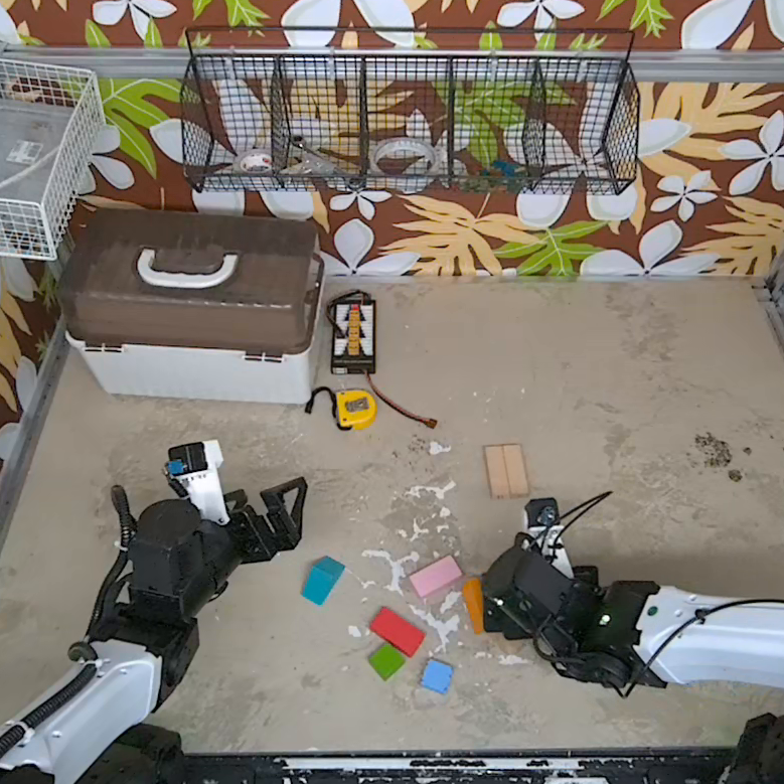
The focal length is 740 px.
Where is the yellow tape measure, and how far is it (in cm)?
(356, 410), 104.4 cm
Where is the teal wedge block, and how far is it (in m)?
(319, 579), 0.889 m
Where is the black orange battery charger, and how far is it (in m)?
(352, 322), 1.151 m
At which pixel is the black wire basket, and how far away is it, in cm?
(366, 110), 98.6 cm
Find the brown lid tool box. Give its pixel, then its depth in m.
(156, 303), 0.916 m
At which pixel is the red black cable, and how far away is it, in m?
(432, 423), 1.055 m
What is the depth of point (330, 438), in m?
1.042
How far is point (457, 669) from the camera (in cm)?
83.9
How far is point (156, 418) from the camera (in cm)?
106.0
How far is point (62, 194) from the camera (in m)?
0.848
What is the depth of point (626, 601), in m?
0.639
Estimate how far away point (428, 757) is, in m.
0.795
